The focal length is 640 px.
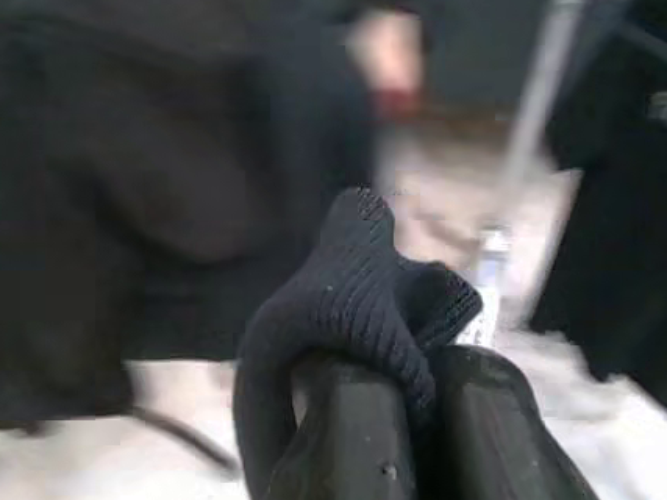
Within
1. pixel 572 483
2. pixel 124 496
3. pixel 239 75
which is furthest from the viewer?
pixel 124 496

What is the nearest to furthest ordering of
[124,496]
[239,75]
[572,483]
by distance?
1. [572,483]
2. [239,75]
3. [124,496]

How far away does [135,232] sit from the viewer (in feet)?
1.035

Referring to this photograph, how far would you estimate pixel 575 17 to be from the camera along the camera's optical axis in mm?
682

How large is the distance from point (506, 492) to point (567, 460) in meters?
0.012

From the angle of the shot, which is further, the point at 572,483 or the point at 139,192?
the point at 139,192

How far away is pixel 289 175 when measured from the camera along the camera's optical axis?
0.305 metres

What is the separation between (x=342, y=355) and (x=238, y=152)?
23.5 centimetres

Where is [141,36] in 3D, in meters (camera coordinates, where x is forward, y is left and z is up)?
(0.278, 0.082, 0.090)

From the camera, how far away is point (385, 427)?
6.4cm

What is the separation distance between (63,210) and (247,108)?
105 millimetres

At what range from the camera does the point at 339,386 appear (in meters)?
0.070

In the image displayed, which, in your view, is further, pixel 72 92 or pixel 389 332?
pixel 72 92

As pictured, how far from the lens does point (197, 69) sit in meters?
0.282

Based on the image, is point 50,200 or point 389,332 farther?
point 50,200

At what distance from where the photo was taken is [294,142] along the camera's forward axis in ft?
0.981

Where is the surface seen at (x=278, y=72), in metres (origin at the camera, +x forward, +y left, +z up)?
(0.286, 0.024, 0.078)

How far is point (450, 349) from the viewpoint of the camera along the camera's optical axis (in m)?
0.085

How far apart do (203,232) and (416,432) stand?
25.0cm

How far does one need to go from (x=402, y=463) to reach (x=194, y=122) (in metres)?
0.254

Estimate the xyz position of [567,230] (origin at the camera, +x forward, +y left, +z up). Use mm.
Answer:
(963, -358, 29)

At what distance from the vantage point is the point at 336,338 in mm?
77
